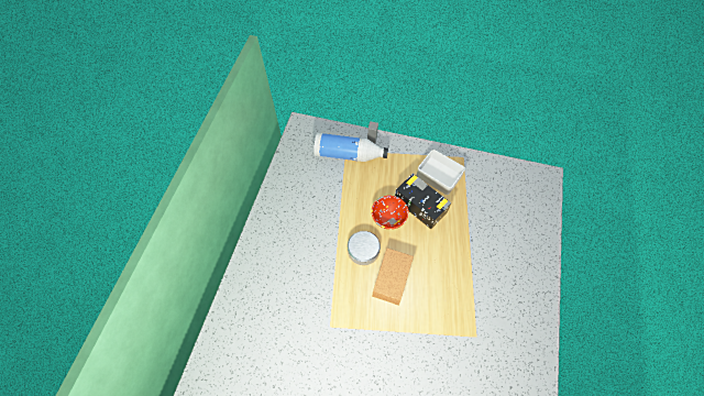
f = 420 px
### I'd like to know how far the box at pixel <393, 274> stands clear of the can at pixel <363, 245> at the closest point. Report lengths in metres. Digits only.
0.015

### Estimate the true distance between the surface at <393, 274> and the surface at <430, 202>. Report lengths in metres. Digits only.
0.217

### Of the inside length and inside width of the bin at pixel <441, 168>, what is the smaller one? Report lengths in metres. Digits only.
0.080

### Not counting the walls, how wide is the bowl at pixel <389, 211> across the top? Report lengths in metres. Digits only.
0.091

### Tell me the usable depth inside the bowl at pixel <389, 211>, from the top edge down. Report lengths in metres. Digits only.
0.039

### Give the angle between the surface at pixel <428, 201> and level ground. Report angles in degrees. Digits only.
0

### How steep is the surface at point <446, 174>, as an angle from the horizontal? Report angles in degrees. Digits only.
1

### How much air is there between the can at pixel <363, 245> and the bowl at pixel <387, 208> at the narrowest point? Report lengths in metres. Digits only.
0.025

